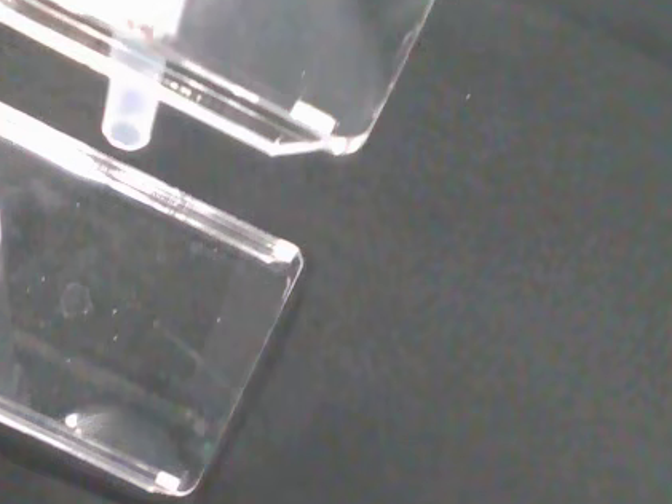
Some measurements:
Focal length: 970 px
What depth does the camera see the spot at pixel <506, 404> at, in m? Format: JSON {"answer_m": 0.34}
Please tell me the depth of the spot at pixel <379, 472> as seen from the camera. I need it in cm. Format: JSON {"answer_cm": 32}
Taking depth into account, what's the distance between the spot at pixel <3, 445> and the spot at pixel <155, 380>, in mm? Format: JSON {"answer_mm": 49}
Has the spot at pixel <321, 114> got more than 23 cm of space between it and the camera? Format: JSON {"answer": false}
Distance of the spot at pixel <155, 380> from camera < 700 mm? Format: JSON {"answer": true}
